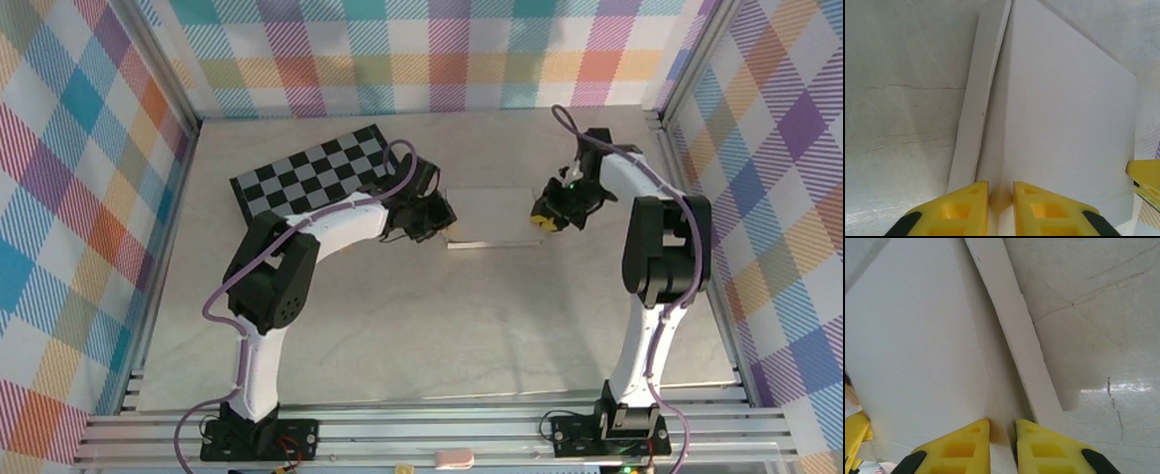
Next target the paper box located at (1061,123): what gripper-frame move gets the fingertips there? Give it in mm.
right 39 mm, then up 15 mm, then forward 42 mm
